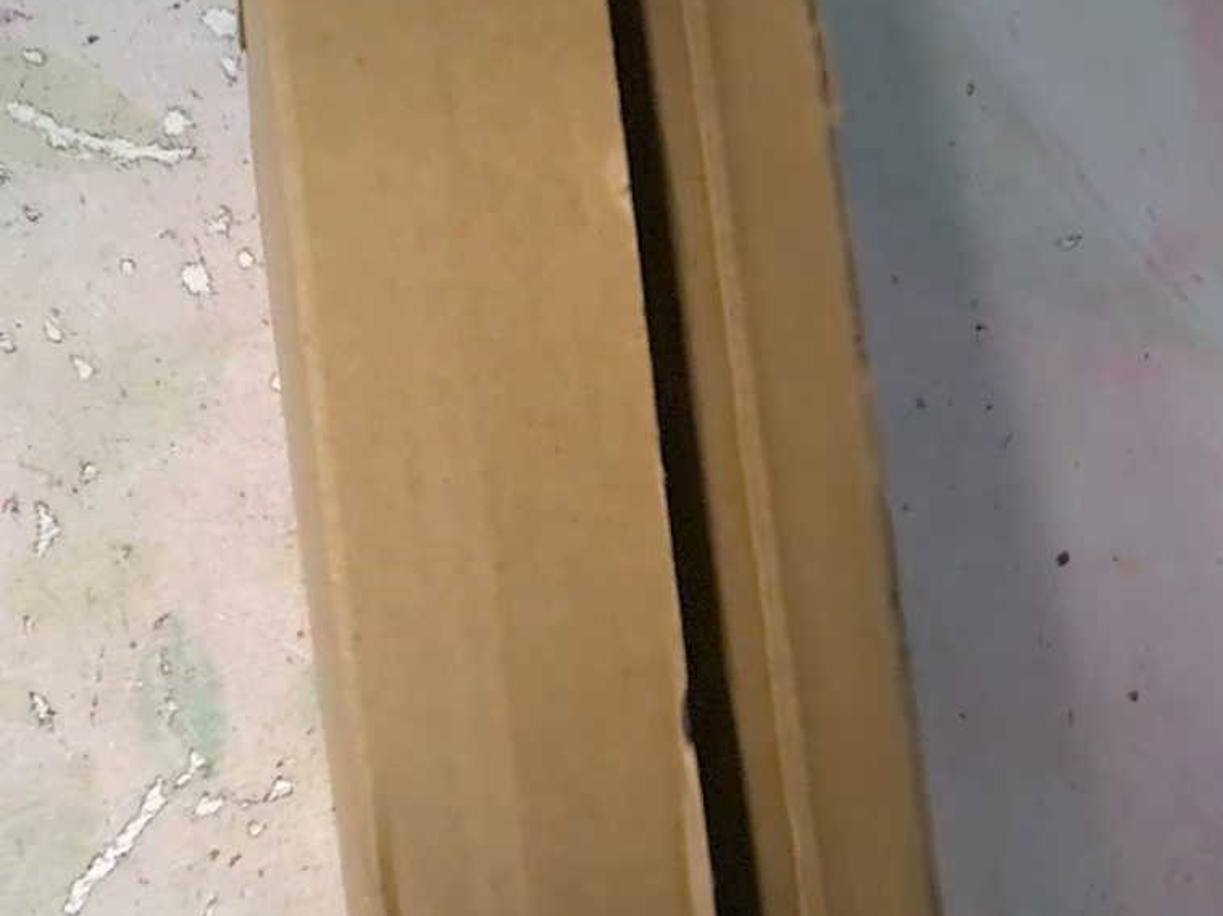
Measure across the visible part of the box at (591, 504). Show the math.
Physical size ≈ 6.2 cm
Edges: (302, 540), (877, 470)
Apparent size = sqrt((877 - 302)^2 + (540 - 470)^2) = 579 px
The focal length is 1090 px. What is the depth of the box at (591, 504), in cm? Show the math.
Depth = focal length * physical size / apparent size = 1090 * 6.2 / 579 = 11.7 cm
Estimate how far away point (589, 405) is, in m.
0.123
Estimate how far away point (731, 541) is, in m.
0.131
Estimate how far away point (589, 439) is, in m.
0.122
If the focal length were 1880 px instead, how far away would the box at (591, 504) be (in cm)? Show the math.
Depth = focal length * physical size / apparent size = 1880 * 6.2 / 579 = 20.1 cm
